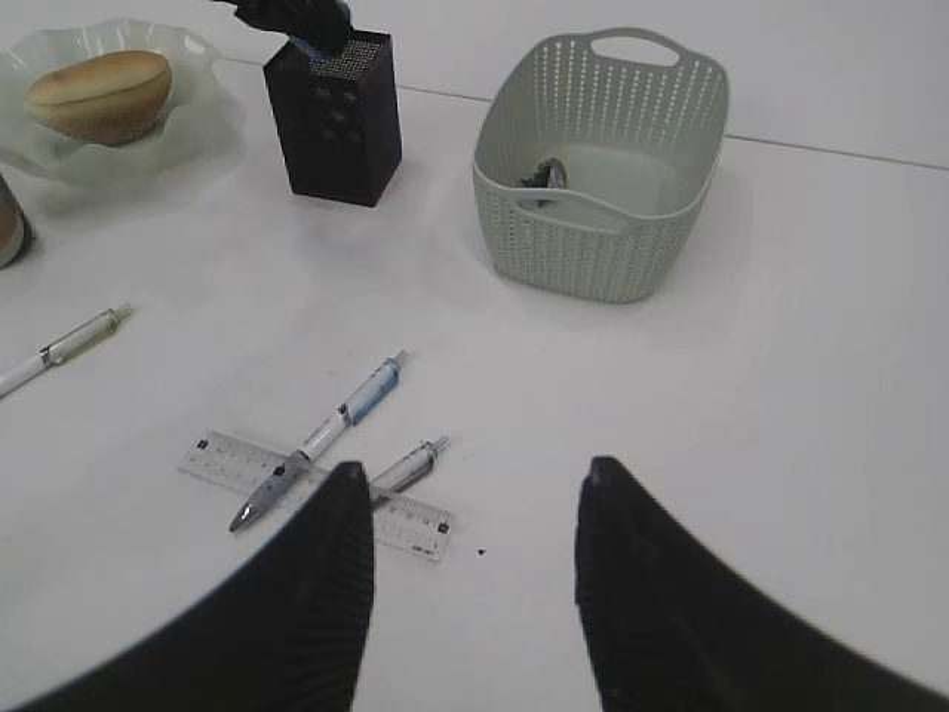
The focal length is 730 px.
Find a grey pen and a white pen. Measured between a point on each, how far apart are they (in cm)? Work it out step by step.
Grey pen: pixel (380, 384), depth ≈ 45.8 cm
White pen: pixel (100, 327), depth ≈ 49.2 cm
Offset in the image plane ≈ 19.5 cm
Depth offset = 49.2 - 45.8 = 3.4 cm
Distance = √(offset in the image plane² + depth offset²) = √(19.5² + 3.4²) = 19.8 cm
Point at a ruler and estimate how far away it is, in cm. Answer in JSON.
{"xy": [417, 527], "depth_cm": 39.7}
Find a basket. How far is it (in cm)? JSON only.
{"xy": [633, 129], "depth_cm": 61.0}
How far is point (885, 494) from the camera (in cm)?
41.5
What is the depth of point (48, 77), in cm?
59.4
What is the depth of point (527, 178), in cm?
59.7
